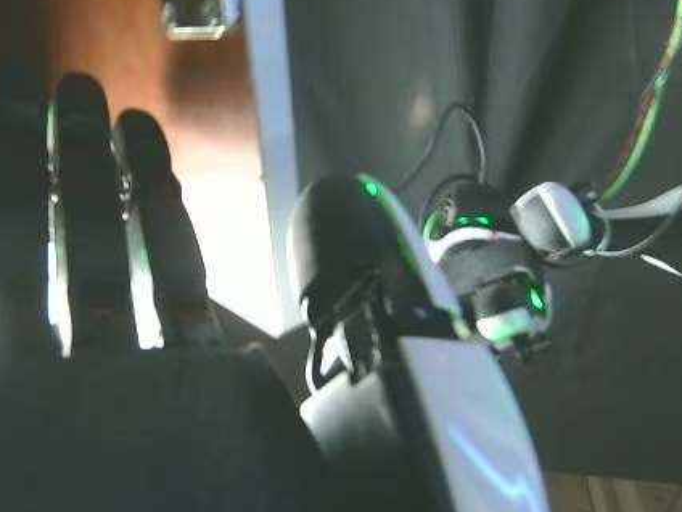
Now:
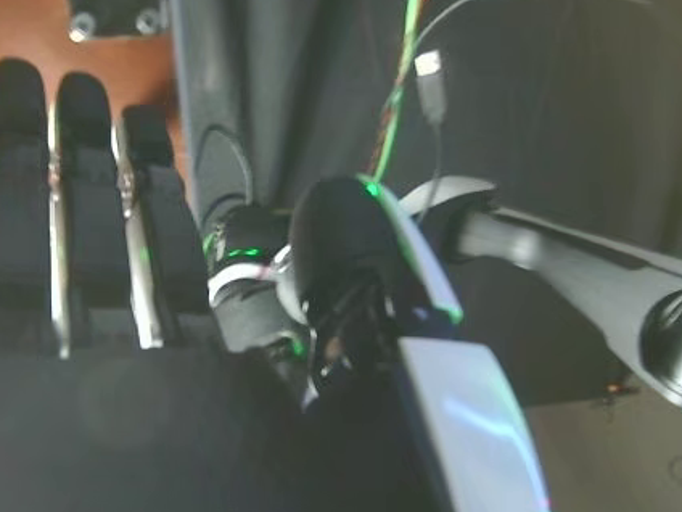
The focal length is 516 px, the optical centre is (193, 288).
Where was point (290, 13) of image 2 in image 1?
[539, 14]
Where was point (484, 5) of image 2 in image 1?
out of view
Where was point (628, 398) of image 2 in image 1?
out of view
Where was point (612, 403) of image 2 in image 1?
out of view
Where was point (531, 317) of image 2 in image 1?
out of view
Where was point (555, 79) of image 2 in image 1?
out of view
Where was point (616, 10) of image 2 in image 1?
out of view
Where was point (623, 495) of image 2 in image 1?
out of view
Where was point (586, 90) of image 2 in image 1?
out of view
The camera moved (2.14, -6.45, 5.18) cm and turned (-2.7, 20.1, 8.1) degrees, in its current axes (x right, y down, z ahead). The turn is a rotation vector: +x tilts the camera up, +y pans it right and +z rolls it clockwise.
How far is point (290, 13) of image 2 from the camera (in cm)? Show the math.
Match in image 1: (539, 14)
Lens distortion: too large to triangulate
Depth by eye ≈ 67.5 cm
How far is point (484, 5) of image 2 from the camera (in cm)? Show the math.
Match in image 1: out of view, so can't triangulate
Depth by eye ≈ 66.5 cm
